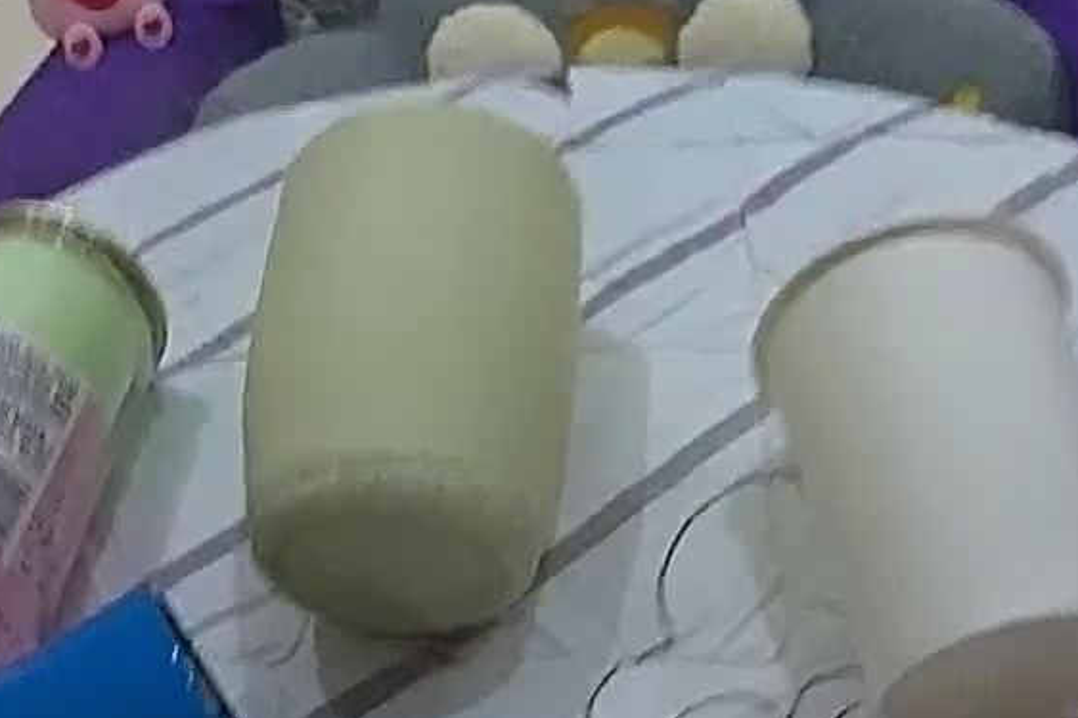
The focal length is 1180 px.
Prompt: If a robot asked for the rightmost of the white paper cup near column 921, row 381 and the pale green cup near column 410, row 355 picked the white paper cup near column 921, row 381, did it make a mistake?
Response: no

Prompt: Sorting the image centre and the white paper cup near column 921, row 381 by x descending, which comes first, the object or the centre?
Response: the object

